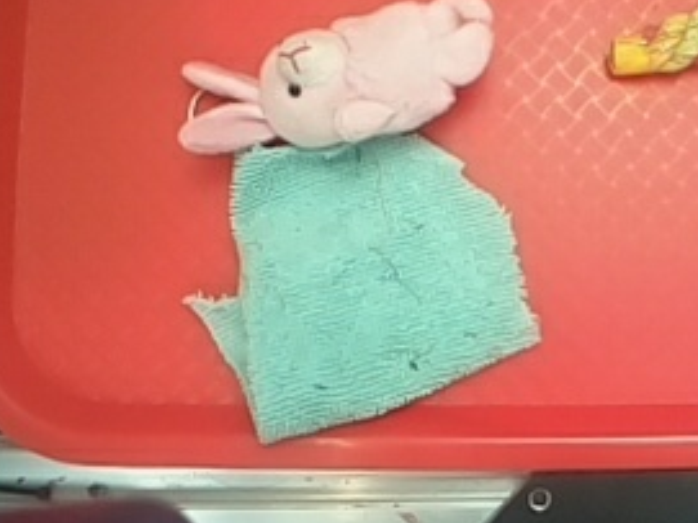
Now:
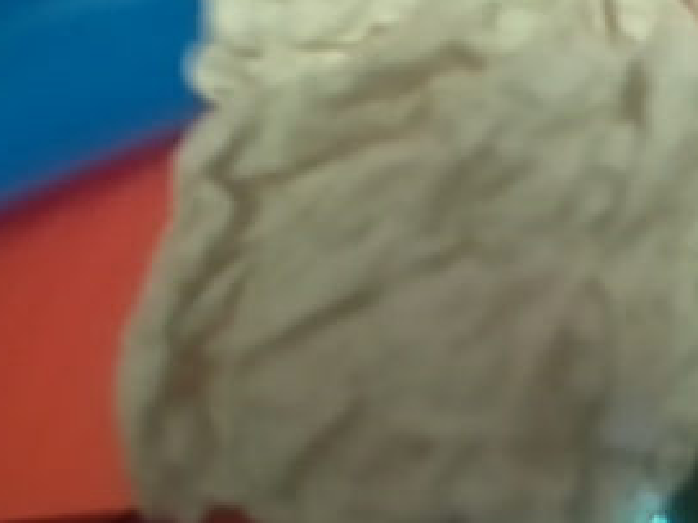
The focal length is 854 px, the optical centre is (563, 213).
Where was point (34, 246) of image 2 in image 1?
out of view
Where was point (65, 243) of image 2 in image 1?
out of view
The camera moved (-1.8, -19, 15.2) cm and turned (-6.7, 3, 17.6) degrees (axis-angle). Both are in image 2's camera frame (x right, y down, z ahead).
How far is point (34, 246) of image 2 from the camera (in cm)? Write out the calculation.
In image 1: out of view, so can't triangulate
Depth ~ 12.7 cm
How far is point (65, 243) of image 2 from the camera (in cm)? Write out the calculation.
In image 1: out of view, so can't triangulate
Depth ~ 12.7 cm
